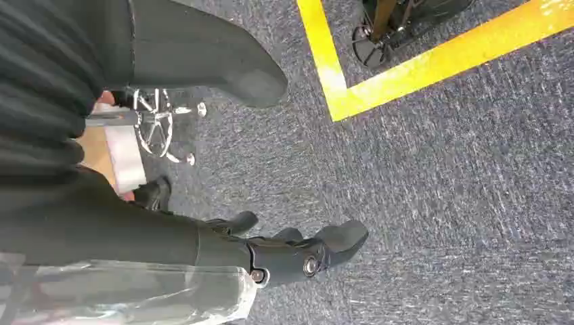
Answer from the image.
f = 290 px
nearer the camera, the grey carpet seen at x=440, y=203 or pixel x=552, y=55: Pixel x=552, y=55.
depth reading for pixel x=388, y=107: 631 millimetres.
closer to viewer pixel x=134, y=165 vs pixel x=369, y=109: Pixel x=369, y=109.
